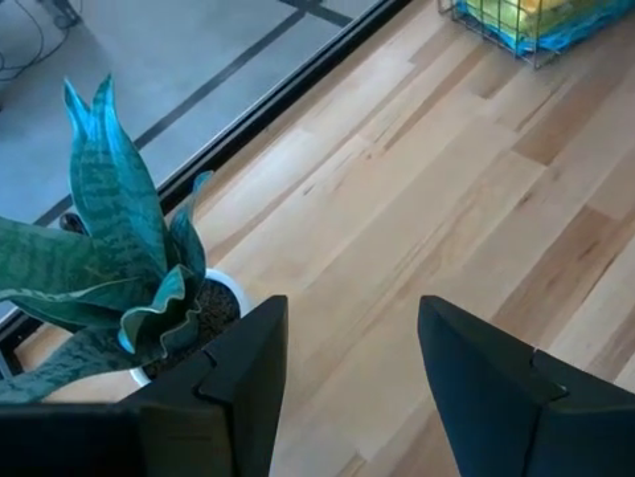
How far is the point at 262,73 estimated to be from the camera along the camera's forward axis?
6.437 feet

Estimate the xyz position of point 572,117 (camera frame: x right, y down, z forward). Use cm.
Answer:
(24.7, -11.8, 41.2)

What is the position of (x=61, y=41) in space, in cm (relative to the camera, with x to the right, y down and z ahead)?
(-150.6, -115.5, 251.3)

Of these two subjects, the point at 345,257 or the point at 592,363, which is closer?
the point at 592,363

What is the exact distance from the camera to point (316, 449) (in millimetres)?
314

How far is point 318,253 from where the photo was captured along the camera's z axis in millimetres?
399

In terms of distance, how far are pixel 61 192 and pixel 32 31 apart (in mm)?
1302

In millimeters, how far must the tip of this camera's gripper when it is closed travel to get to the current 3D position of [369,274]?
270

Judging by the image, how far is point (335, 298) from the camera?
373 millimetres

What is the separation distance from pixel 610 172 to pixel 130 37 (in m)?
2.593

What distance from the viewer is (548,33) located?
0.449 metres

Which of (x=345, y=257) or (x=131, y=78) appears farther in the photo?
(x=131, y=78)

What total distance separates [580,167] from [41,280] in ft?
1.395

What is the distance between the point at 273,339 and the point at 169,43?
2533mm

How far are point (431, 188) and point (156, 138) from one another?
5.695 ft

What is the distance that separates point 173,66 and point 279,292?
6.844ft

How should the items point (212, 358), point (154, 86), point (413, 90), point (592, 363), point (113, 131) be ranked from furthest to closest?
point (154, 86), point (413, 90), point (592, 363), point (113, 131), point (212, 358)

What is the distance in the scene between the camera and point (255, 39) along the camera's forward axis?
211.2 centimetres

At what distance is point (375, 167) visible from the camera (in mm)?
436

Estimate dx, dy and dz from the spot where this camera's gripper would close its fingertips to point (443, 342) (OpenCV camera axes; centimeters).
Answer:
(1.5, 0.2, -2.0)

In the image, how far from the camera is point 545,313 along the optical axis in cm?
32.6

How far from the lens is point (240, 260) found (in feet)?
1.362

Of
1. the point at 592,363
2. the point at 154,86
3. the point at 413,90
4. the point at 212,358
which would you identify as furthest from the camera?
the point at 154,86

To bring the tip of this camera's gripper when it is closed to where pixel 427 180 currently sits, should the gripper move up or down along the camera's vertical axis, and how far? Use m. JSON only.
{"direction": "up", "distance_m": 0.075}

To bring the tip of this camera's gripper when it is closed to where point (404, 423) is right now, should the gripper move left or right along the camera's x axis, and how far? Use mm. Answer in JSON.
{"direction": "right", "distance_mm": 52}

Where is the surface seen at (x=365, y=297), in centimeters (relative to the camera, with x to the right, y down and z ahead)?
(4.1, 5.0, 36.7)

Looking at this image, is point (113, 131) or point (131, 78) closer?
point (113, 131)
